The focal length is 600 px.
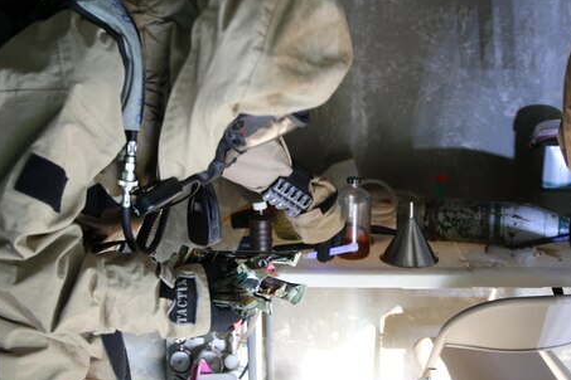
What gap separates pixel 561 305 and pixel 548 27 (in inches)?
37.8

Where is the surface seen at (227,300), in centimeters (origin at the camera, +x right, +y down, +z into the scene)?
(-13, 25, 135)

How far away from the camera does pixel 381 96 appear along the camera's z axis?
2003 millimetres

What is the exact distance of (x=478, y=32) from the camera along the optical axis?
1910mm

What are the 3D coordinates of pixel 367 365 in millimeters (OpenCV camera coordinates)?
(317, 678, 2312)

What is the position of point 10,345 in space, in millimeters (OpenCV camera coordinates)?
(-530, 301, 1181)

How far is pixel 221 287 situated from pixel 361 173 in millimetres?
853

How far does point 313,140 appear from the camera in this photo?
2.06 meters

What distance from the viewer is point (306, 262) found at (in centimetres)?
162

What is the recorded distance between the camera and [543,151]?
1.85 meters

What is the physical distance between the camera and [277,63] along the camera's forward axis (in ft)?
3.27

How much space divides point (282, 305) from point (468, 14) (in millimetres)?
1208

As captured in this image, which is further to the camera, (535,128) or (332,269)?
(535,128)

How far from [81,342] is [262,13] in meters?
0.76

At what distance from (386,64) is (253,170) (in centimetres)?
77

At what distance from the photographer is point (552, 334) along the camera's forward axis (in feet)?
4.75

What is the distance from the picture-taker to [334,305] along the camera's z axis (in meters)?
2.24

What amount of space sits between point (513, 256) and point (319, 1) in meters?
0.97

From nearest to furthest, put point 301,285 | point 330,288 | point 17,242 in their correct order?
point 17,242, point 301,285, point 330,288

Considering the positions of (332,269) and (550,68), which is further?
(550,68)

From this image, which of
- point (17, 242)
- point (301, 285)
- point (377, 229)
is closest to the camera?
point (17, 242)

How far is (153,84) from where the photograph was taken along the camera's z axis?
114cm

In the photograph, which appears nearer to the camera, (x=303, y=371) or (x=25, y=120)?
(x=25, y=120)
